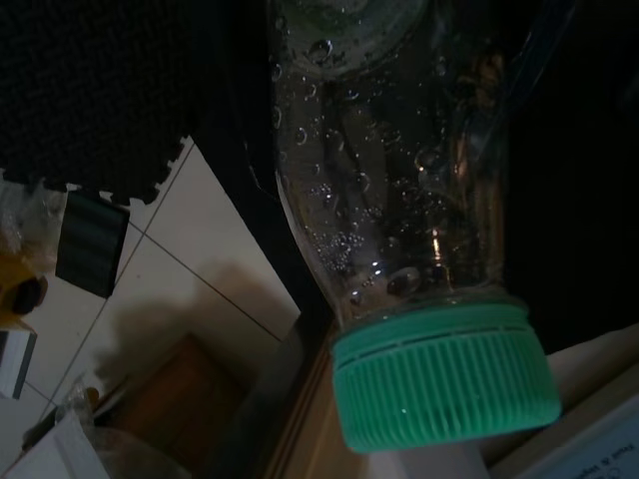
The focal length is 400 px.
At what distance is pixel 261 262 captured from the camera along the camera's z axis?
32.29 inches

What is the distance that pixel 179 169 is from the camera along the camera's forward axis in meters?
0.800

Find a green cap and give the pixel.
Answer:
(445,373)

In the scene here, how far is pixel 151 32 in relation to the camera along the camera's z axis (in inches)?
23.82

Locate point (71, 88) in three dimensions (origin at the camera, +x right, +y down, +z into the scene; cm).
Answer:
(-38.3, -24.1, 60.1)

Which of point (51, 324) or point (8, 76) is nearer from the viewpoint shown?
point (8, 76)

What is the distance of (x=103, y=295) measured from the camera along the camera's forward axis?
0.901 m

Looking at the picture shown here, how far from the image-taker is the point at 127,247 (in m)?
0.872

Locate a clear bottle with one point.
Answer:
(399, 179)

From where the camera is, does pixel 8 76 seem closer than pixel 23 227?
Yes

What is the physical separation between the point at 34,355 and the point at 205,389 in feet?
1.865

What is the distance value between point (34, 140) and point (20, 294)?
0.456 meters

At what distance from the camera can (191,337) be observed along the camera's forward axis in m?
0.876

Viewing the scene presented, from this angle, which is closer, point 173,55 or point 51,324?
point 173,55

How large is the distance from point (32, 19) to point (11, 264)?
542mm

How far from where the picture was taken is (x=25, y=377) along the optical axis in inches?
40.15

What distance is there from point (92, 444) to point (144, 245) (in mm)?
448

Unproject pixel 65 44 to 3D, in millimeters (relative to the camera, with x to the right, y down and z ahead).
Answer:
(-366, -288, 560)

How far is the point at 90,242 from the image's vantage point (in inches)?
33.98
